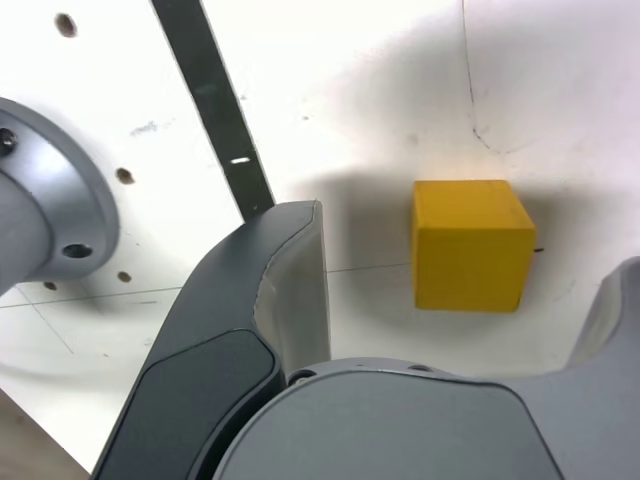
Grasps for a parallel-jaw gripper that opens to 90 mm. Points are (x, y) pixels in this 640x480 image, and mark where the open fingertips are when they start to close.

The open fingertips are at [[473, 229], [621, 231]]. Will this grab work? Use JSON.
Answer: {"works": false, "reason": "finger_hits_object"}

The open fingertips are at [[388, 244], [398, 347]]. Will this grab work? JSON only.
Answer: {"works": false, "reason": "finger_hits_object"}

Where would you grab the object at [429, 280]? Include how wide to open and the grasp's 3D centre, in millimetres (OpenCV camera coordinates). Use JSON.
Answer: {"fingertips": [[369, 239], [554, 230]], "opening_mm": 78, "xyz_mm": [62, -2, 171]}

